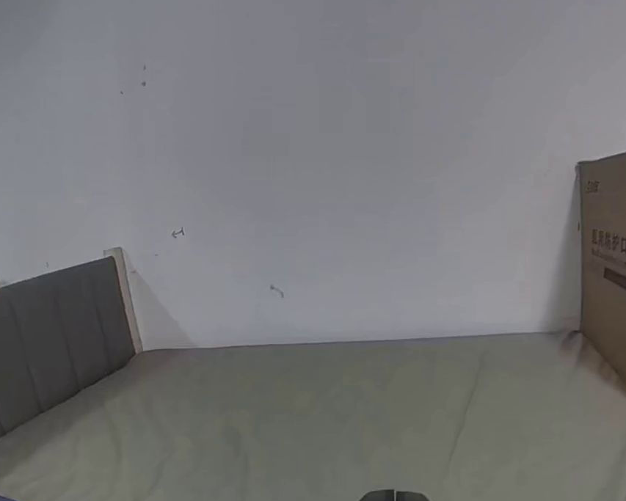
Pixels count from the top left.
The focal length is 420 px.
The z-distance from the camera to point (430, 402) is 76.0 centimeters.
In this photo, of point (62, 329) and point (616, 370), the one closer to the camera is point (616, 370).
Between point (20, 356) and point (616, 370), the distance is 151.5 centimeters.
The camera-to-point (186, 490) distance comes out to 57.5 centimeters.
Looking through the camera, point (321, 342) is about 123.7 centimeters away.
